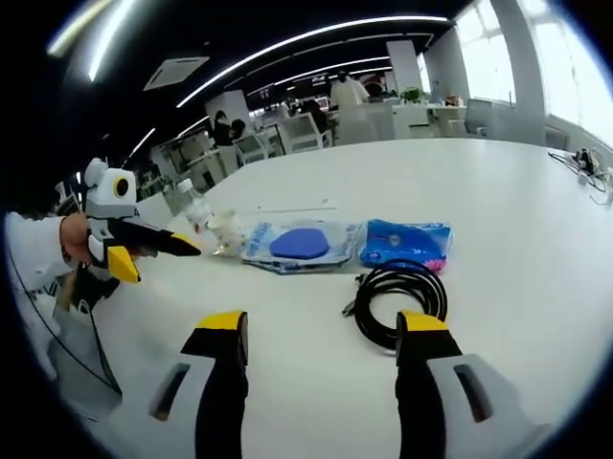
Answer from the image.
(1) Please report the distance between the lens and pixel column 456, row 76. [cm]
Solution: Around 275 centimetres.
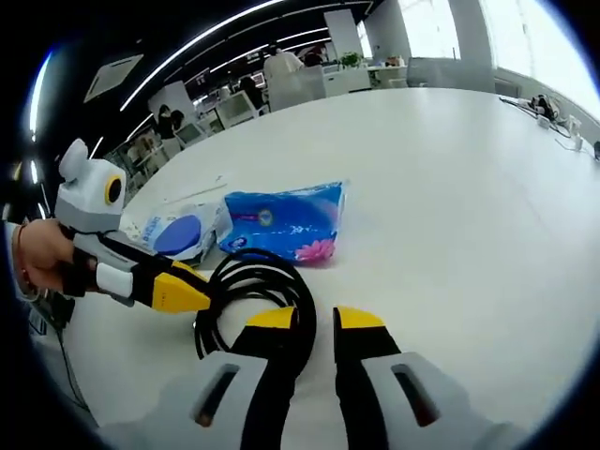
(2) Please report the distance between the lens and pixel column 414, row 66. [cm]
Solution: Around 175 centimetres.
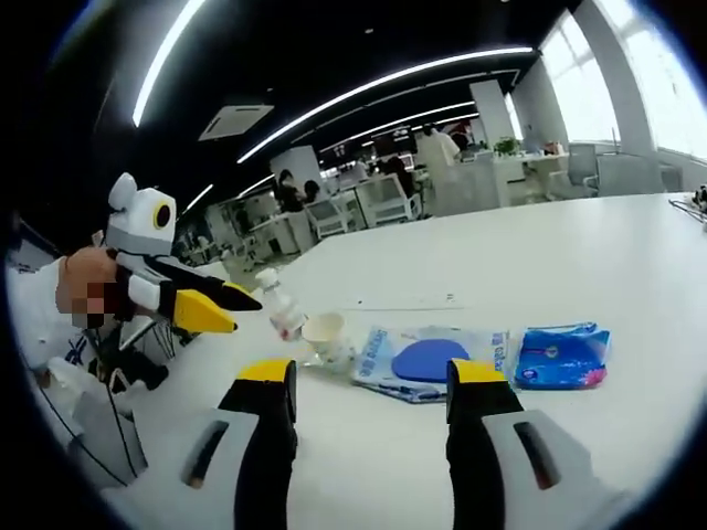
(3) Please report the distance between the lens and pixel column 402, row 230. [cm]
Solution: Around 94 centimetres.
